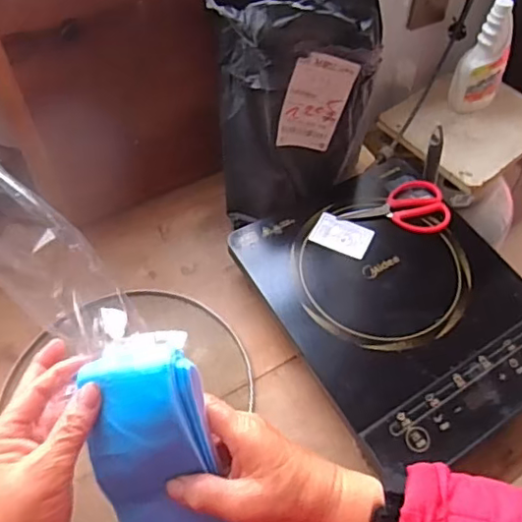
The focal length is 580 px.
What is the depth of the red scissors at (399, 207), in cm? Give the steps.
Edge pixels: (344, 210), (446, 229)
True size across the line of sight ≈ 13.3 cm
Size in pixels = √((446 − 344)² + (229 − 210)²) = 104 px
Distance = focal length × true size ÷ size in pixels = 580 × 13.3 ÷ 104 = 74.2 cm
